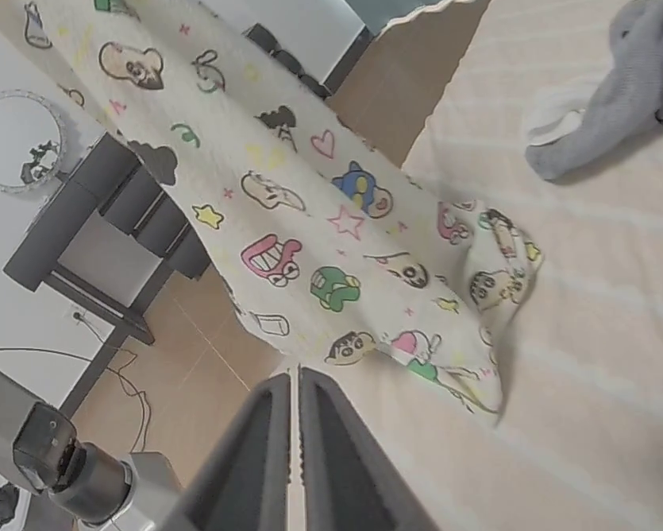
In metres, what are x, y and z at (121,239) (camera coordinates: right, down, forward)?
(-1.064, -0.097, 1.945)

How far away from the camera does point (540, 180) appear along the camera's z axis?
17.76 inches

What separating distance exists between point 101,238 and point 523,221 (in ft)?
6.522

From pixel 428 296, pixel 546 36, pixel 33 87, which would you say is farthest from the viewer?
pixel 33 87

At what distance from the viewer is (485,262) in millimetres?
394

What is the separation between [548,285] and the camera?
389 mm

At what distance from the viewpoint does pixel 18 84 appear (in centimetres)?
146.3

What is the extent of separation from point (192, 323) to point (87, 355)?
2.607 ft

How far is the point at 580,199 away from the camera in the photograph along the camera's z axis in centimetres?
40.5

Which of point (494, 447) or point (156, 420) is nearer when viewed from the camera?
point (494, 447)

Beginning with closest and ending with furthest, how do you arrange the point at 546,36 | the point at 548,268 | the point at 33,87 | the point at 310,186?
the point at 310,186, the point at 548,268, the point at 546,36, the point at 33,87

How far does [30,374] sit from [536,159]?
2.413 metres

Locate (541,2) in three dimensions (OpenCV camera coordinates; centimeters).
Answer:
(39.1, -43.8, 59.2)

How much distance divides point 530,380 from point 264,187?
28.6 centimetres

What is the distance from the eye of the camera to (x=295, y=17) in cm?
182.4

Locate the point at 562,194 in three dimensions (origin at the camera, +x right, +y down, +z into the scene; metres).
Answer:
(0.256, -0.067, 0.422)

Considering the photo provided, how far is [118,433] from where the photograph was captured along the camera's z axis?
5.431 ft

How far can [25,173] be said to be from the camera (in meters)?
1.587

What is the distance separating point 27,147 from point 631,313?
2161 millimetres

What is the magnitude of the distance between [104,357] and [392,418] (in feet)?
6.825

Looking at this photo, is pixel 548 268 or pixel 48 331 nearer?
pixel 548 268

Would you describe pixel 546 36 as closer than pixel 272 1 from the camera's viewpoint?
Yes

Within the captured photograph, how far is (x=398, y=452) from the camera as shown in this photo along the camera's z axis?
401 millimetres
